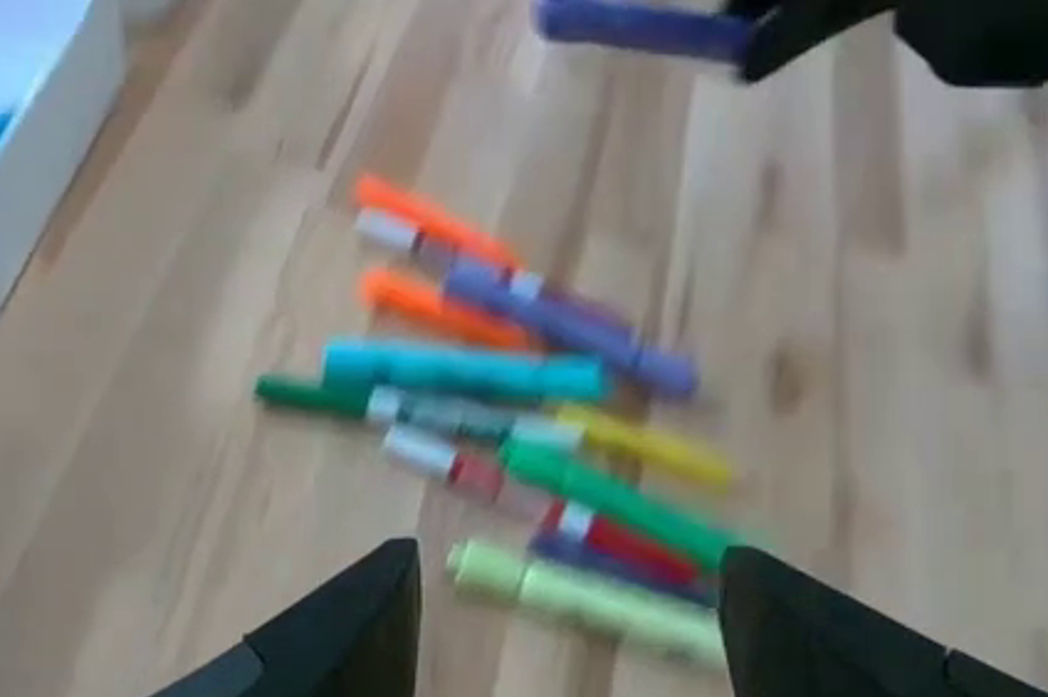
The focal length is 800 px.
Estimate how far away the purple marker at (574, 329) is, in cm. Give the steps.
Actual span ≈ 12.1 cm
Endpoints: (451, 272), (695, 386)
Apparent span = sqrt((695 - 451)^2 + (386 - 272)^2) = 269 px
Depth = focal length * actual span / apparent span = 800 * 12.1 / 269 = 36.0 cm
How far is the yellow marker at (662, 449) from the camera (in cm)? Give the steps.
Actual span ≈ 8.1 cm
Endpoints: (554, 413), (730, 472)
Apparent span = sqrt((730 - 554)^2 + (472 - 413)^2) = 186 px
Depth = focal length * actual span / apparent span = 800 * 8.1 / 186 = 34.8 cm
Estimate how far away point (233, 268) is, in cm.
35.7
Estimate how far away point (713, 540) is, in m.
0.328
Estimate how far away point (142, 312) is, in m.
0.340
